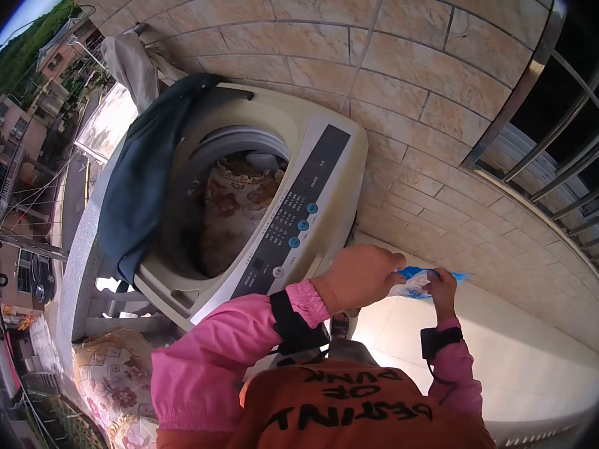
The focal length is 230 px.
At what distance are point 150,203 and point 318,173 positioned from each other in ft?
1.178

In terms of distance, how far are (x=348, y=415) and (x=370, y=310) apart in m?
1.082

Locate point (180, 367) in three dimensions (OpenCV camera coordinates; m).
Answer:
(-0.122, 0.148, 0.180)

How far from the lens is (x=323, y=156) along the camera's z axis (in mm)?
415

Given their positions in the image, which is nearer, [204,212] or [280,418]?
[280,418]

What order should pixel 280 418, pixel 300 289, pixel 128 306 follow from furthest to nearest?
1. pixel 128 306
2. pixel 300 289
3. pixel 280 418

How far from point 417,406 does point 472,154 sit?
50.4cm

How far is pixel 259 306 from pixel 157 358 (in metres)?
0.140

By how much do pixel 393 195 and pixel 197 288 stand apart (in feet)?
2.287

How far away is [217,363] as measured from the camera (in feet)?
0.705

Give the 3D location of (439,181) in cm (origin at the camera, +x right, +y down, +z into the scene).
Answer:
(39.6, -12.3, 55.7)

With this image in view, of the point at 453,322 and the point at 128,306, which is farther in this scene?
the point at 128,306

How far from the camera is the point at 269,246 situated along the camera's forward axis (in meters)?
0.381

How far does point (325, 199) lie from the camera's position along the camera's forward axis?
40.4 centimetres

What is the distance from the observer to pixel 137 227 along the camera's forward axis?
1.342ft

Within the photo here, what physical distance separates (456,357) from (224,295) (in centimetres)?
47.3

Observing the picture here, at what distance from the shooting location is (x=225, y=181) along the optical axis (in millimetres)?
731

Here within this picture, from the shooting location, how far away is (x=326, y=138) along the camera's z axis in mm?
422

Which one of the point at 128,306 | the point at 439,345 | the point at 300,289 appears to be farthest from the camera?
the point at 128,306

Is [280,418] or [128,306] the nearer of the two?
[280,418]

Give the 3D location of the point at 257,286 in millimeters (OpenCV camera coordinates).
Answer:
(-71, 104, 372)

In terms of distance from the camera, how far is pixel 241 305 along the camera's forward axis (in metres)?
0.263

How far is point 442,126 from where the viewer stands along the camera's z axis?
1.251 ft
